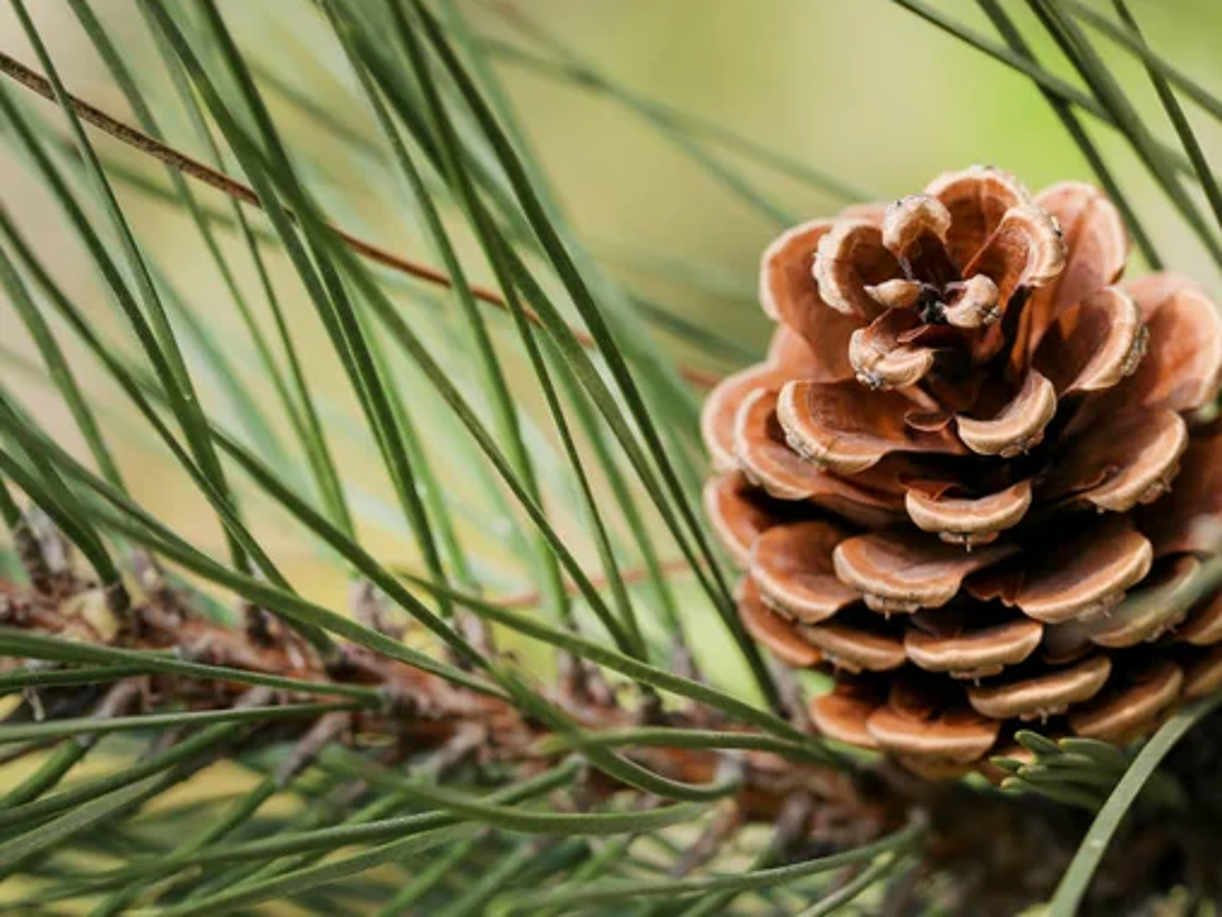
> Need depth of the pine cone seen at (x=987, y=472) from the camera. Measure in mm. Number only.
220
